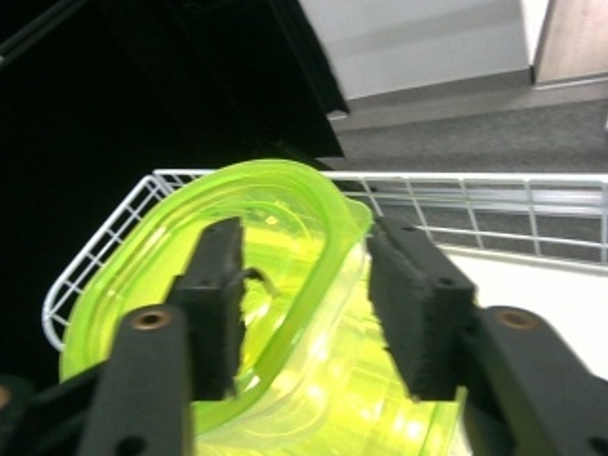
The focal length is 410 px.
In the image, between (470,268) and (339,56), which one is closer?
(470,268)

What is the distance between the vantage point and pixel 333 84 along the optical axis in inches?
70.42

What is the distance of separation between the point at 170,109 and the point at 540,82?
129.1 centimetres

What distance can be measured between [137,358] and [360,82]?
1912 millimetres

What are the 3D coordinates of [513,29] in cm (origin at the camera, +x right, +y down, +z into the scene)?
(71.7, -68.2, 146.9)

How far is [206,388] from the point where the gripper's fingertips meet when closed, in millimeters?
45

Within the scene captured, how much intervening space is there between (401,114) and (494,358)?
5.826 feet

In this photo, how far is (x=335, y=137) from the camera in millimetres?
1604

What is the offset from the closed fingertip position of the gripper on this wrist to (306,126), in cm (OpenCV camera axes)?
(0.7, -39.6, 146.7)

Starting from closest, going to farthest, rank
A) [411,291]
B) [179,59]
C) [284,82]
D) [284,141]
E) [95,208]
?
[411,291] < [95,208] < [179,59] < [284,82] < [284,141]

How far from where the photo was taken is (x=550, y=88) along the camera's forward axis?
1.48m

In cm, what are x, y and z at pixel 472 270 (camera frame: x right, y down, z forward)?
(8.3, 2.1, 21.1)

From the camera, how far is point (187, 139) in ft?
4.60

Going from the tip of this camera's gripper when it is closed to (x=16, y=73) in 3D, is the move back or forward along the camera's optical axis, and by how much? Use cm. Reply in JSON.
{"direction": "forward", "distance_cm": 83.1}

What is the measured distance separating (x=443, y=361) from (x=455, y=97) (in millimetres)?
1758

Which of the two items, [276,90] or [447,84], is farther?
[447,84]

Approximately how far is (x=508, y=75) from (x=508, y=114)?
0.21 meters

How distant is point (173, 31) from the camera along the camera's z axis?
1.28m

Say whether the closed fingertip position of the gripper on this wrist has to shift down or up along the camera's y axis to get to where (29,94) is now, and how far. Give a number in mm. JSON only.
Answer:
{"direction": "up", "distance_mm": 345}

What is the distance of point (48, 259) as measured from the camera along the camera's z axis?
1078 mm

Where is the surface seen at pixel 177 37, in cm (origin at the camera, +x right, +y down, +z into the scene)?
(-40.7, -61.4, 129.3)

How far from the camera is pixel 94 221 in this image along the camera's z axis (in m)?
1.17

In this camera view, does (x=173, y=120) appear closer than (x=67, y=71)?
No

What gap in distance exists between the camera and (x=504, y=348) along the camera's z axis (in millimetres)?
65

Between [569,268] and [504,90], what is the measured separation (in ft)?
5.24

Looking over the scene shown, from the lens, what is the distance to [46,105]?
1.01 meters

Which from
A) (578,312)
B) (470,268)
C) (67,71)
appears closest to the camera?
(578,312)
